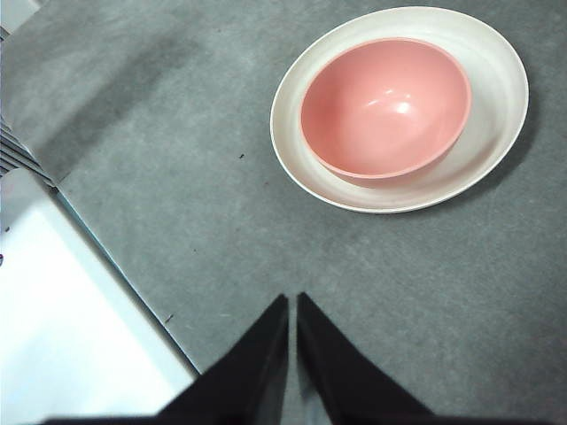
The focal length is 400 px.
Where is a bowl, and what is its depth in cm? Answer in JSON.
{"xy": [385, 106], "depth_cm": 35.0}
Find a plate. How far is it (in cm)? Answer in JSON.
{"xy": [496, 116], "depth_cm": 30.2}
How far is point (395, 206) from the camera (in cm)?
29.6
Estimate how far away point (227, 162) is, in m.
0.38
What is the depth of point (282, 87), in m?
0.37
